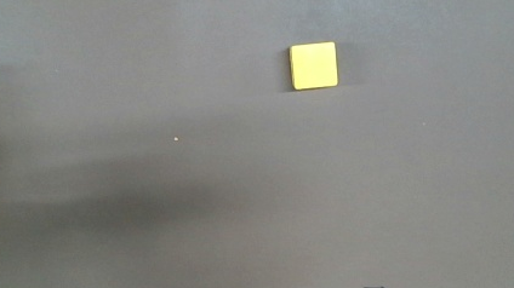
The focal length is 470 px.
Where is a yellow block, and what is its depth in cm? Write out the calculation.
Pixel: (314, 59)
Edge pixels: (291, 68), (337, 63)
Apparent size = √((337 − 291)² + (68 − 63)²) = 46 px
Real size ≈ 5.2 cm
Depth = focal length × real size / apparent size = 470 × 5.2 / 46 = 53.1 cm
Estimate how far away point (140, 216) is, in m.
0.612
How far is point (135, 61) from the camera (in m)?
0.579
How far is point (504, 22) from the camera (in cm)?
55.5
